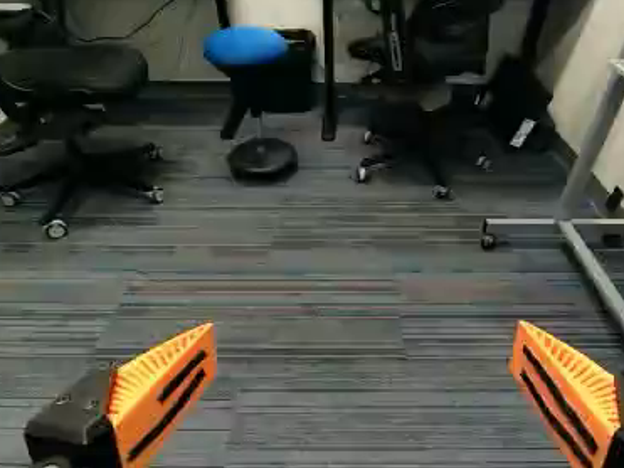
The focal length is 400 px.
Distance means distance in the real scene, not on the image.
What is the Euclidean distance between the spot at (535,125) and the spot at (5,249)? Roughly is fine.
about 2.4 m
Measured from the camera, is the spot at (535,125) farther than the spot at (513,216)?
yes
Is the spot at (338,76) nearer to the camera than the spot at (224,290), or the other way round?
the spot at (224,290)
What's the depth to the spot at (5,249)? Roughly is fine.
about 1.6 m
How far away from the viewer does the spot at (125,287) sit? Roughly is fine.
about 1.4 m
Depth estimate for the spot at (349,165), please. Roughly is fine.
about 2.0 m
